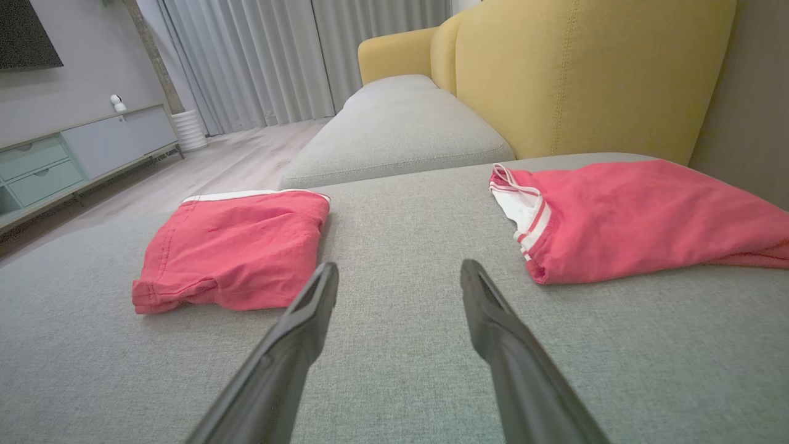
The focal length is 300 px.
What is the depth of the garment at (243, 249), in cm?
26.7
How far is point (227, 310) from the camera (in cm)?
24.6
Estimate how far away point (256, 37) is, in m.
3.257
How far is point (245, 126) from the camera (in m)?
3.760
